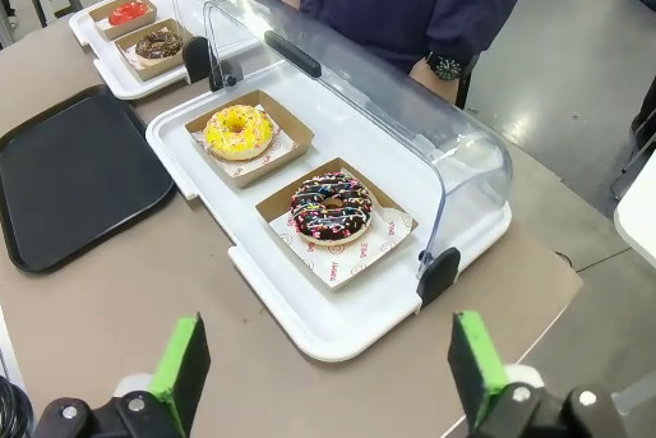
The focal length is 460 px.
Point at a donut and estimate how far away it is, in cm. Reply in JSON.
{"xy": [331, 204], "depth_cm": 52.3}
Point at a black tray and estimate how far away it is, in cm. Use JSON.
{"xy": [78, 175], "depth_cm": 62.9}
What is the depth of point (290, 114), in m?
0.641
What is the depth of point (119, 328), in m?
0.468
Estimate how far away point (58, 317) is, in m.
0.476
